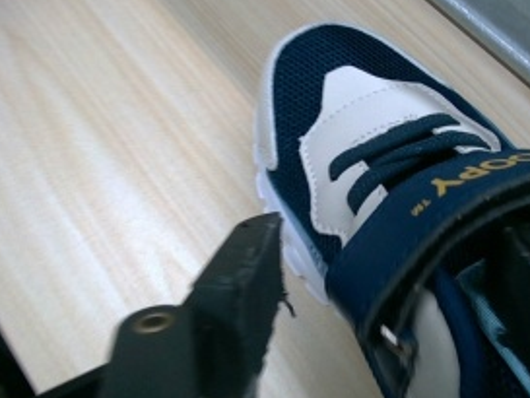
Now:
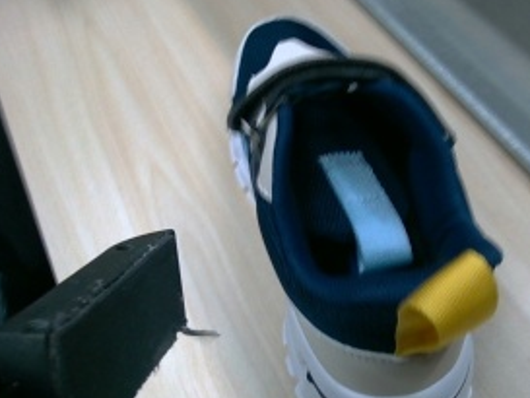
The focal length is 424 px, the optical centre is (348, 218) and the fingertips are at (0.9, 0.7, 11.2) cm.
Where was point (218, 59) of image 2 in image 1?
[213, 77]
